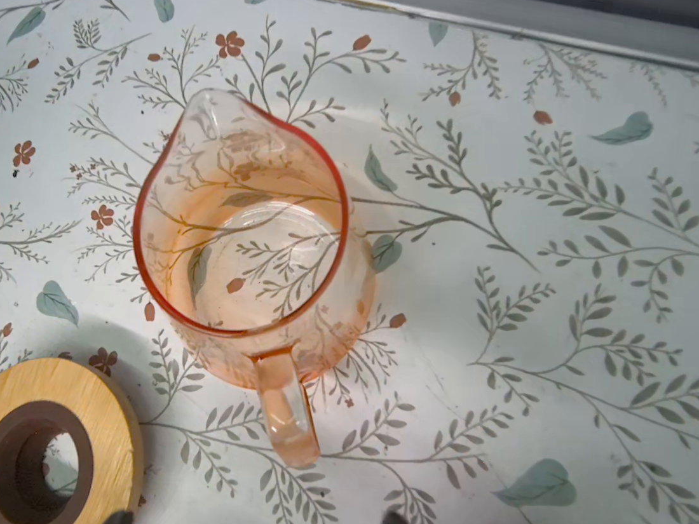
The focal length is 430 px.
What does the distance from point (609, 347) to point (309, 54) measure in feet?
0.69

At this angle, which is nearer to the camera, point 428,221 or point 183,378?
point 183,378

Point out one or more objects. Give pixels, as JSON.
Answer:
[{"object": "amber glass pitcher", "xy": [250, 237]}]

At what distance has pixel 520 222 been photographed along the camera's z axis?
0.24 metres

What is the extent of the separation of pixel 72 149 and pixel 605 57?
0.30 meters

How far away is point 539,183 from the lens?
242 millimetres

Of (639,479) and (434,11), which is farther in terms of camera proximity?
(434,11)

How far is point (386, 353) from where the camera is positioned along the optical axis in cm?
21.6

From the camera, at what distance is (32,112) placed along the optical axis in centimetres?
24.8

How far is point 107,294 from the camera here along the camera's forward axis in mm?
218

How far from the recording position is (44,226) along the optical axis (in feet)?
0.75

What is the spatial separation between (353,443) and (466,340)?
0.07 m

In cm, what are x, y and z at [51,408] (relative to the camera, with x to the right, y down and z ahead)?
(-14.1, 6.5, 17.6)

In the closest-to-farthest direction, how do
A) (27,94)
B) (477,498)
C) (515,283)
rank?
(477,498), (515,283), (27,94)

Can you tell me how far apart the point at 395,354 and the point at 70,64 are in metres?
0.27

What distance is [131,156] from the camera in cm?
24.1

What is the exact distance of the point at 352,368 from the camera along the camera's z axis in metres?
0.21

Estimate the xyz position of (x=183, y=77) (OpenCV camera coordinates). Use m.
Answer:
(-0.104, -0.107, 0.256)
